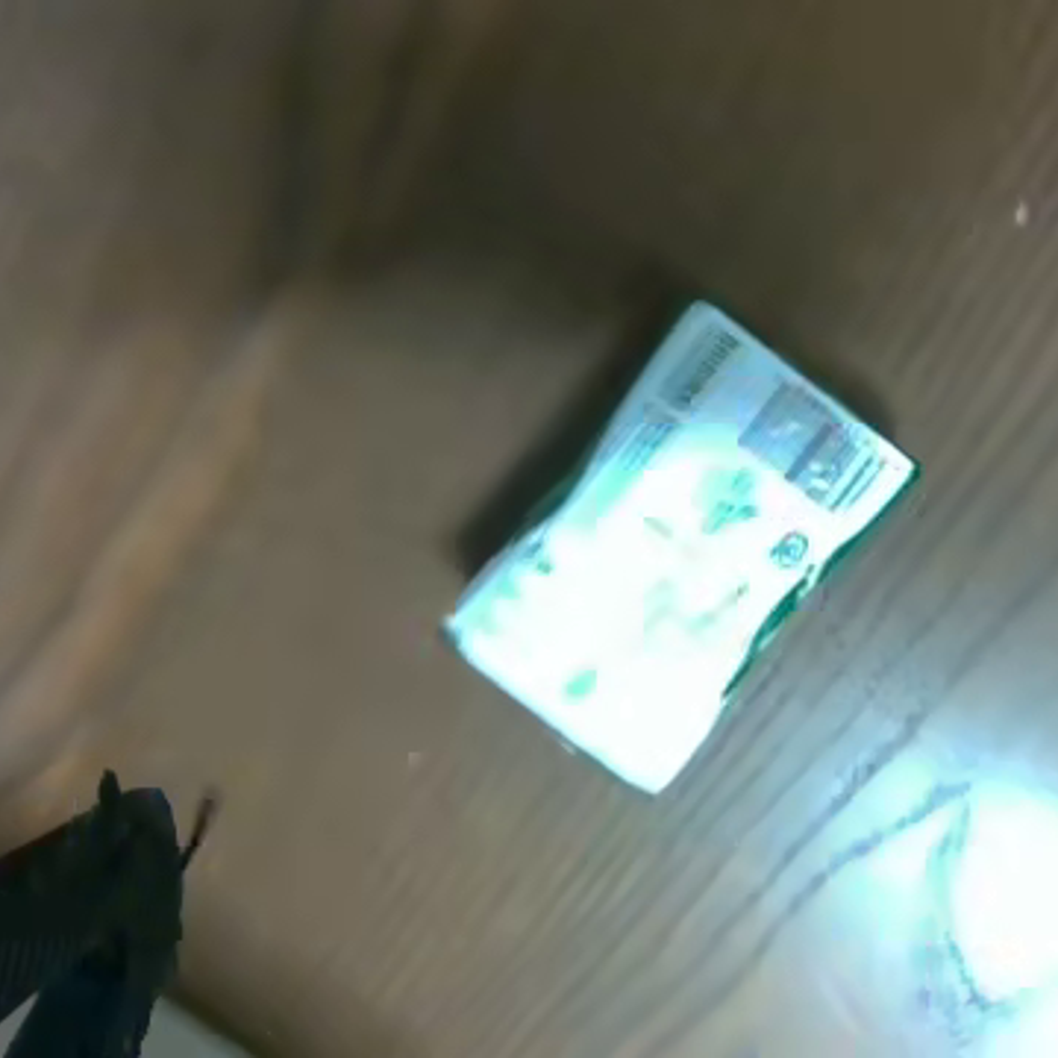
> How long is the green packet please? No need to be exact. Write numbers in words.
eight centimetres
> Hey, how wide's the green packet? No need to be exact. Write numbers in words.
five centimetres
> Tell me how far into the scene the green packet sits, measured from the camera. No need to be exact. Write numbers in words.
nineteen centimetres
